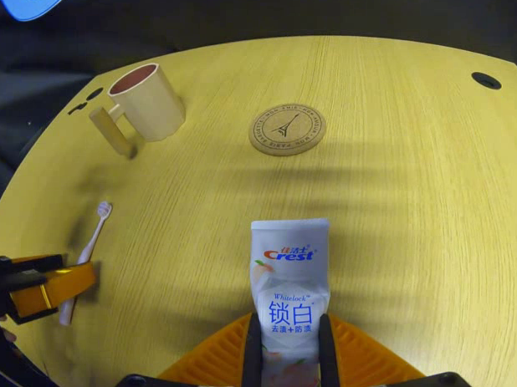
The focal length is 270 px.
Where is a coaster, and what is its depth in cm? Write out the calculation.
Location: (289, 126)
Endpoints: (250, 129), (324, 129)
Size in the image = 324 - 250 = 74 px
Real size ~ 9.1 cm
Depth = focal length * real size / size in the image = 270 * 9.1 / 74 = 33.2 cm
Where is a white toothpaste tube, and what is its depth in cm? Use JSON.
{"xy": [289, 243], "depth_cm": 14.1}
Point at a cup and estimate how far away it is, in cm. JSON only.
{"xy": [143, 97], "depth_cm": 28.5}
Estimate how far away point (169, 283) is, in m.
0.233
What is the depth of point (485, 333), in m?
0.157
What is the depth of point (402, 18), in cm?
35.3
